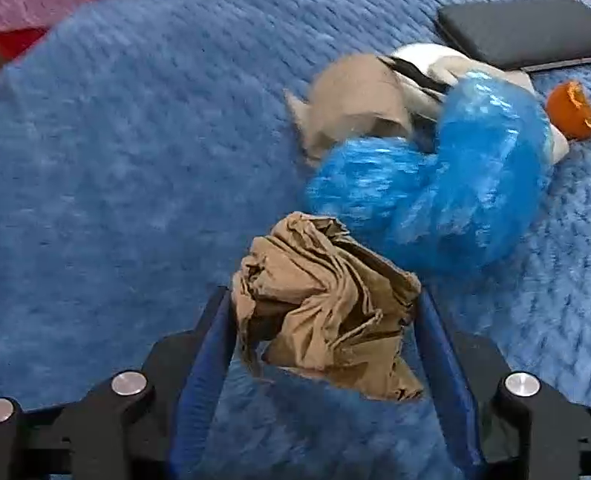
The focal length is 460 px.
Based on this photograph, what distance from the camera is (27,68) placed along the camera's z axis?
0.297 m

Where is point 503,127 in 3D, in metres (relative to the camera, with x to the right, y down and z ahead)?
(0.068, -0.035, 0.135)

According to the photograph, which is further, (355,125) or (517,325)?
(355,125)

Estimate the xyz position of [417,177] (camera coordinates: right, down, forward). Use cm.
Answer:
(4.1, -2.0, 15.0)

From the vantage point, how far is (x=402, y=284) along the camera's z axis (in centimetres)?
11.5

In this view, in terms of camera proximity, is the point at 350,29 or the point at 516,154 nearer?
the point at 516,154

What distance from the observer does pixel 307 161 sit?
0.218 meters

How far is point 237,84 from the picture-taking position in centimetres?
26.5

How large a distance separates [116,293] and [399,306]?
0.374 ft

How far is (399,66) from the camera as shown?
0.215 metres

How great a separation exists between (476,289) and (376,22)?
0.228m

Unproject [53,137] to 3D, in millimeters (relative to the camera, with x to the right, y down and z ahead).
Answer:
(-144, -56, 239)

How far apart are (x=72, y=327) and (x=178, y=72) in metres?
0.183

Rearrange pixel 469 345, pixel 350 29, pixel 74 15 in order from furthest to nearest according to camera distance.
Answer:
pixel 74 15 > pixel 350 29 > pixel 469 345

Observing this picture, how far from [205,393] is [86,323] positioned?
98mm

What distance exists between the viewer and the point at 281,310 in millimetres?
111

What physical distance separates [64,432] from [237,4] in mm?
353

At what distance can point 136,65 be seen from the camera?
0.944 feet

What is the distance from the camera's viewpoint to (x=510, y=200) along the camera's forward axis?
0.139 m

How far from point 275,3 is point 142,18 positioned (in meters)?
0.113

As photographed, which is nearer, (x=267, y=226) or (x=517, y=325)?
(x=517, y=325)

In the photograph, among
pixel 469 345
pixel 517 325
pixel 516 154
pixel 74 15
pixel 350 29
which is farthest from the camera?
pixel 74 15

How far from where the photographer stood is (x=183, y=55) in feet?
0.957
